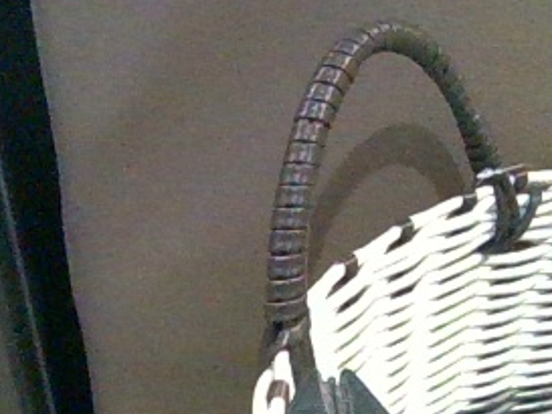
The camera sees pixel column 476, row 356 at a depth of 14.8 in.
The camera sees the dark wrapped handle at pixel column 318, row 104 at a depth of 9.6 in.
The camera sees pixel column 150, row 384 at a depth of 17.3 in.
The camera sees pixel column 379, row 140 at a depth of 14.5 in.
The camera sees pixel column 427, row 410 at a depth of 14.6 in.
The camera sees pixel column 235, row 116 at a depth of 14.1 in.
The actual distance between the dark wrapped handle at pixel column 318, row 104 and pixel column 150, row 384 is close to 9.7 in.
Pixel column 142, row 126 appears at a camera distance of 14.3 in.
